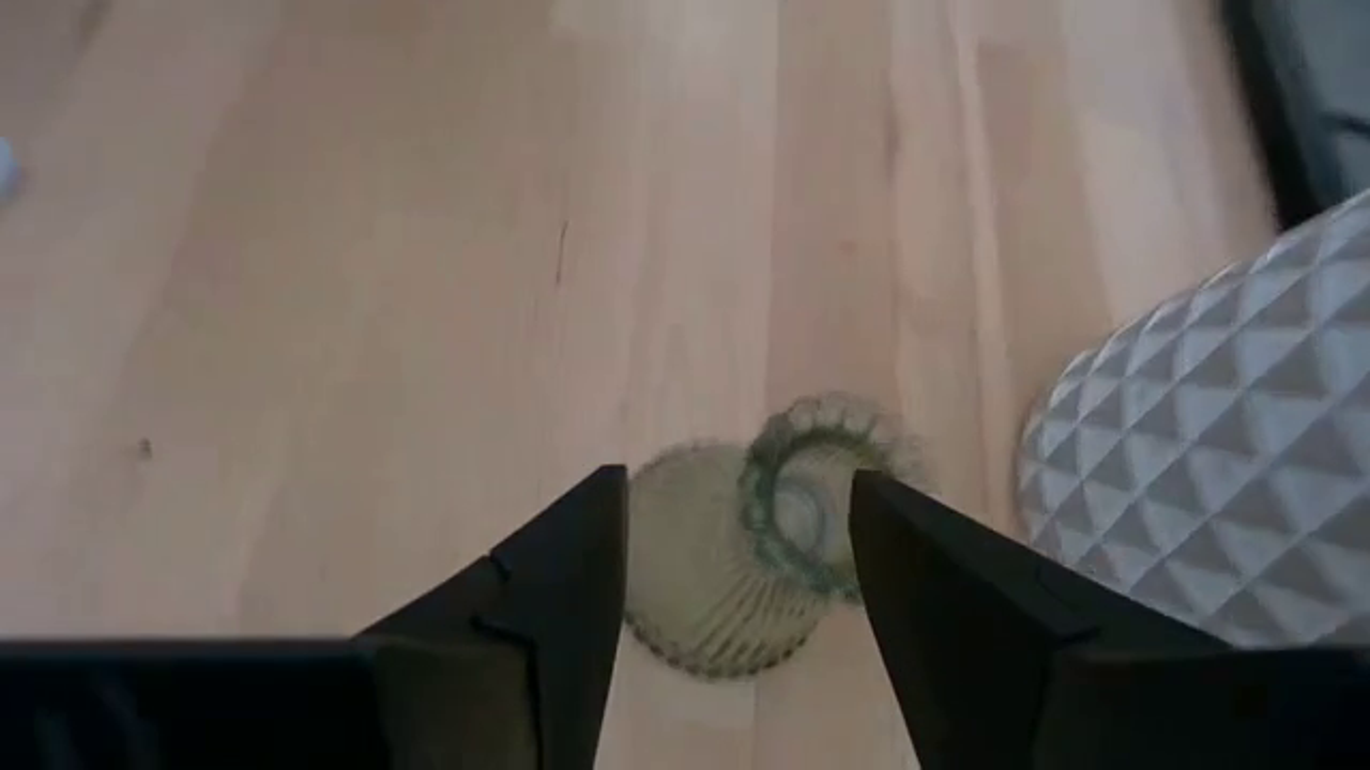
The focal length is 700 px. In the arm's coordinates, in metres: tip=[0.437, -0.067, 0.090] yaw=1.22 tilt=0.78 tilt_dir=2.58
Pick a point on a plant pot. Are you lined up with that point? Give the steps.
Plant pot: at (1221, 448)
Spot straight below the gripper: (647, 578)
Offset right in the picture ≈ 0.125 m
Offset up in the picture ≈ 0.023 m
Picture right, in the arm's axes = (cos(yaw), sin(yaw)) = (cos(1.22), sin(1.22)) = (0.344, 0.939)
Picture up, in the arm's axes = (-sin(yaw), cos(yaw)) = (-0.939, 0.344)
Move = offset right * picture right + offset up * picture up = 0.125 * (0.344, 0.939) + 0.023 * (-0.939, 0.344) = (0.021, 0.125) m
Target = tip + move = (0.437, -0.067) + (0.021, 0.125) = (0.458, 0.058) m
Distance to move = sqrt(0.021^2 + 0.125^2) = 0.127 m
Lined up (within 0.02 m)? 0.127 >= 0.02, so no
